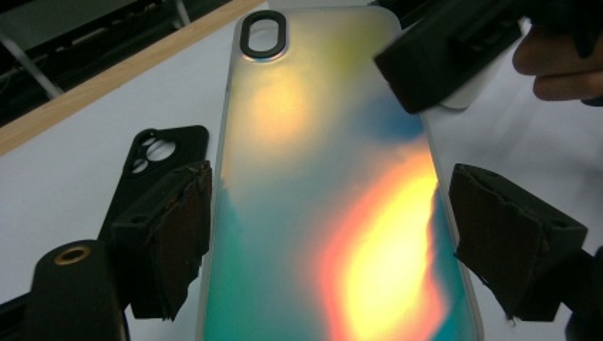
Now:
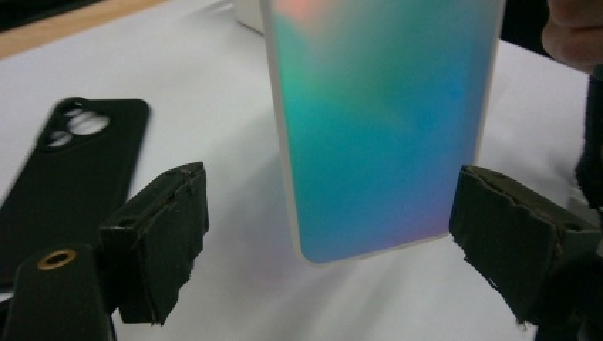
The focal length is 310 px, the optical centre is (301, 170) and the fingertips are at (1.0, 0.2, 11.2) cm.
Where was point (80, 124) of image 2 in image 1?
[154, 151]
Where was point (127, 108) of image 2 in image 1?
[189, 134]
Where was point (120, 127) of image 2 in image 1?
[184, 151]
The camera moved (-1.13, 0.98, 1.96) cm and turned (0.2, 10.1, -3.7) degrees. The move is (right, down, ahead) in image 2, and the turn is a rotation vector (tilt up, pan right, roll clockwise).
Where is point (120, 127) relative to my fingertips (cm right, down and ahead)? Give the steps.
Same point in image 1: (184, 151)
Lens distortion: small, but the parallax is too slight for a reliable depth
Depth by eye ≈ 25.2 cm
Right of the camera ≈ -14.9 cm
Down from the camera ≈ -3.6 cm
From the fingertips = (right, down, depth) − fingertips = (-14.9, -3.6, 25.2) − (1.0, 0.2, 11.2) = (-15.9, -3.8, 14.0) cm
If I closed now, would that point be between the fingertips? no
